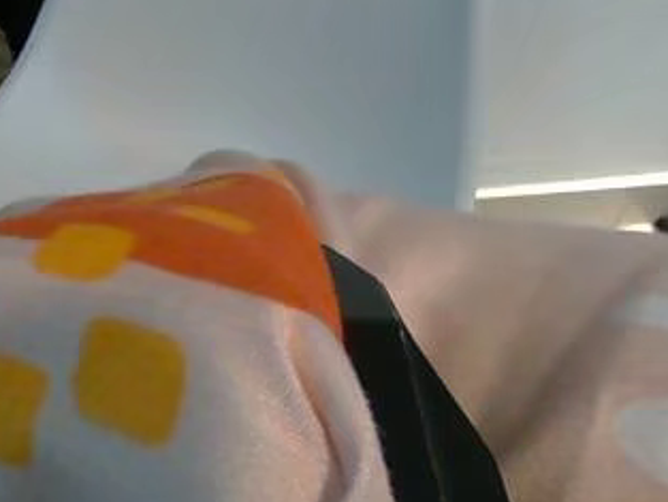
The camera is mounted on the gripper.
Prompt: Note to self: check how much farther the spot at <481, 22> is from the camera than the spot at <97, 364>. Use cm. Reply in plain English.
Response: The spot at <481, 22> is farther from the camera than the spot at <97, 364> by 56.7 centimeters.

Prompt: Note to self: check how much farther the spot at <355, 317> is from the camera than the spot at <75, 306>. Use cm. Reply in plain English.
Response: The spot at <355, 317> is farther from the camera than the spot at <75, 306> by 2.1 centimeters.

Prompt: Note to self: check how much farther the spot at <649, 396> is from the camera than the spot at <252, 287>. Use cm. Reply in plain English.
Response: The spot at <649, 396> is farther from the camera than the spot at <252, 287> by 3.4 centimeters.

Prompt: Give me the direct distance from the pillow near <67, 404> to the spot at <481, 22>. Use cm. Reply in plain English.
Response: The segment joining the pillow near <67, 404> and the spot at <481, 22> has a length of 60.7 centimeters.

